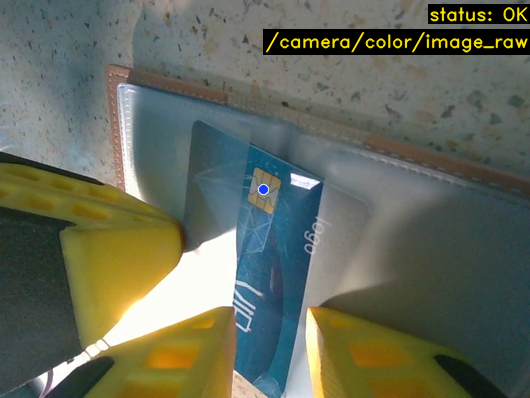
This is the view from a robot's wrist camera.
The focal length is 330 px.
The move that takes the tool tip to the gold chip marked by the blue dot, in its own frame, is 0.002 m left, 0.034 m up and 0.017 m forward.
